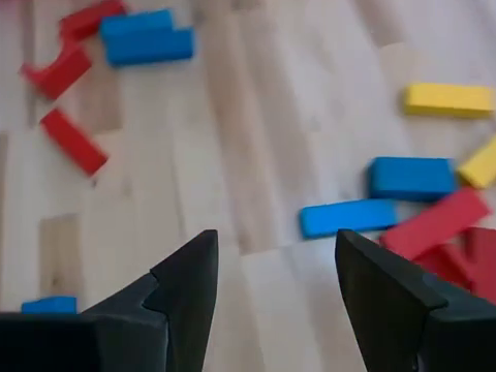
sideways and up-down end effector shift to the yellow block located at (462, 101): 18.7 cm right, 2.3 cm up.
TCP lateral offset to the red block located at (81, 149): 16.3 cm left.
the blue block located at (366, 215) lateral displacement from the fingertips: 8.8 cm right.
forward reach from the jaw tips to the yellow block located at (462, 101): 21.4 cm.
range to the red block located at (81, 149): 31.0 cm.
TCP approach offset of the blue block located at (366, 215): 15.2 cm.
